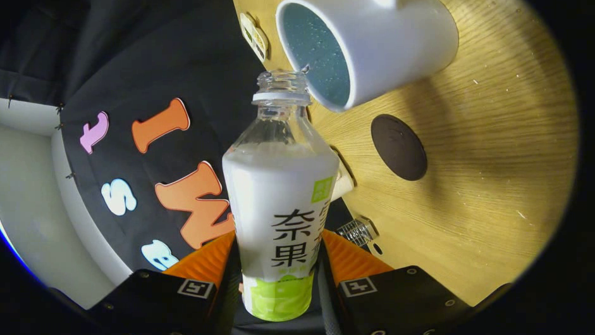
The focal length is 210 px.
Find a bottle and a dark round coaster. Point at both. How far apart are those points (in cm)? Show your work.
Bottle: pixel (279, 211), depth ≈ 8.6 cm
Dark round coaster: pixel (398, 147), depth ≈ 21.6 cm
Offset in the image plane ≈ 14.4 cm
Depth offset = 21.6 - 8.6 = 13.0 cm
Straight-line distance = √(offset in the image plane² + depth offset²) = √(14.4² + 13.0²) = 19.4 cm
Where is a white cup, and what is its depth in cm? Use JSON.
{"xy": [374, 40], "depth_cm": 6.3}
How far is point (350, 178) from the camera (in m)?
0.42
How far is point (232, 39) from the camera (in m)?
0.80
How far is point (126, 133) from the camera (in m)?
0.78
